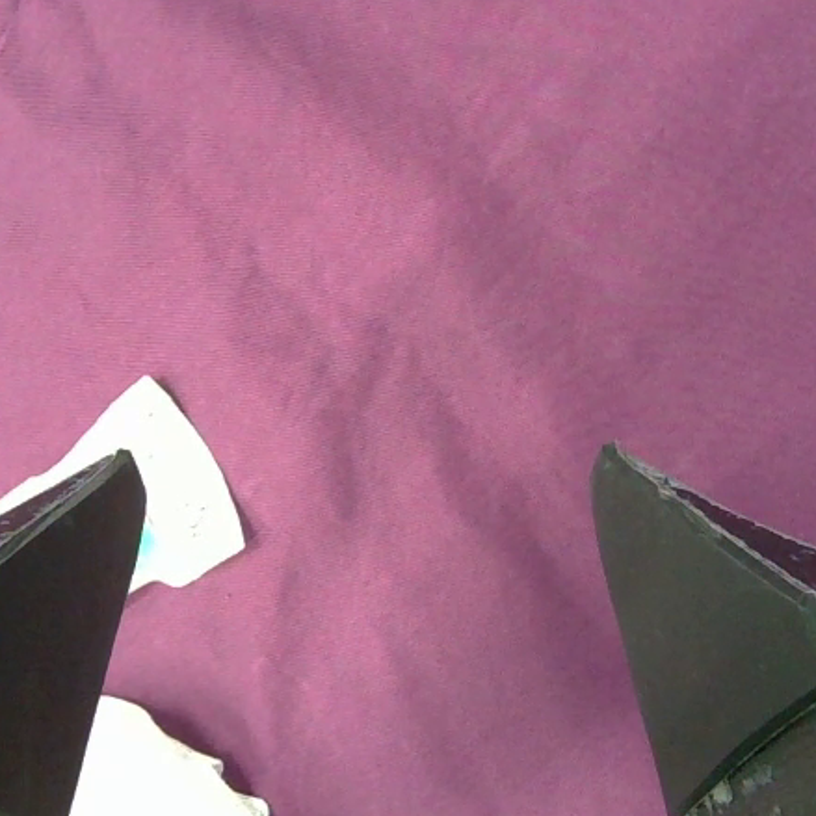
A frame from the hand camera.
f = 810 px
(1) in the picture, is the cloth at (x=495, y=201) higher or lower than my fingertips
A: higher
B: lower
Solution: A
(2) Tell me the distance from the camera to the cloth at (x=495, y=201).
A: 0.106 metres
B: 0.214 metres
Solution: B
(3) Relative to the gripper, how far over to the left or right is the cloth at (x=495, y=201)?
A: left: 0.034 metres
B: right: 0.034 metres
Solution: B
